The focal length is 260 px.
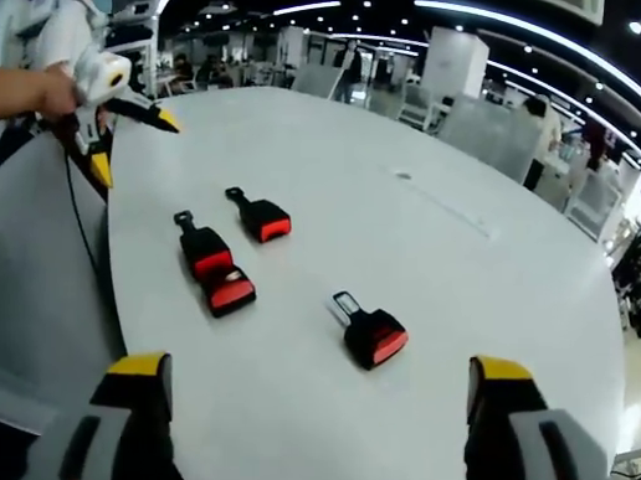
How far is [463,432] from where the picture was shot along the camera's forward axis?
0.173m

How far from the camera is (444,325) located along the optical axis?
0.905 ft

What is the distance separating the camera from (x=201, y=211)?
0.383m

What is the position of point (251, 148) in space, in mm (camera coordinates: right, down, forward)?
(-171, -232, 616)

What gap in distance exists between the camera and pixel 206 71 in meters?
4.247

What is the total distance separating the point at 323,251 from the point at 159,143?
610mm

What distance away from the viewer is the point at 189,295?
0.259 m

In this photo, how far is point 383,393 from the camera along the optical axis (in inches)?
8.13

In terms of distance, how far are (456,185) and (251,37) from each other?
22.431 ft

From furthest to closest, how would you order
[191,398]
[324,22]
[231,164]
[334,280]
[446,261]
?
[324,22]
[231,164]
[446,261]
[334,280]
[191,398]

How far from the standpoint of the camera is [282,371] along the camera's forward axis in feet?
0.700

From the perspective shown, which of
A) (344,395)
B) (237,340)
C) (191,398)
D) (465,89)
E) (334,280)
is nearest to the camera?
(191,398)

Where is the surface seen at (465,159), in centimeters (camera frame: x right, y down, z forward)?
(57.2, -31.8, 89.0)

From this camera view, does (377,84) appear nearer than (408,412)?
No

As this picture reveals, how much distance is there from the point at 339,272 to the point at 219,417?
215mm

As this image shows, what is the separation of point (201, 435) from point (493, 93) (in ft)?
20.609

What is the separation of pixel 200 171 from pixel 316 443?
20.09 inches

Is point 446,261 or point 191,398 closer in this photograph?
point 191,398

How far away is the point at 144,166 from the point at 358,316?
1.836 feet

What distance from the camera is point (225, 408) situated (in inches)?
6.90

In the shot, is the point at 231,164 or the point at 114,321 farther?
the point at 231,164

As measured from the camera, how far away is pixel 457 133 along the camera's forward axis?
0.992m

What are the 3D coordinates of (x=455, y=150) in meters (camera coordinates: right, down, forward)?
(0.572, -0.377, 0.961)
